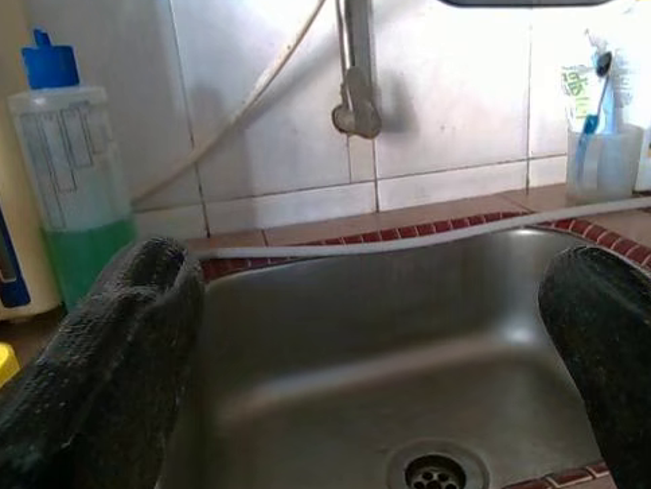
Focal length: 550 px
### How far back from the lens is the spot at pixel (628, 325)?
From where the picture was taken, the spot at pixel (628, 325) is about 7.5 centimetres away.

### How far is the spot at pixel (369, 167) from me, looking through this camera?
From the look of it, the spot at pixel (369, 167) is 58.6 centimetres from the camera.

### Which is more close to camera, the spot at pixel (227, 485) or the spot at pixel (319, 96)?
Between the spot at pixel (227, 485) and the spot at pixel (319, 96), the one more in the foreground is the spot at pixel (227, 485).

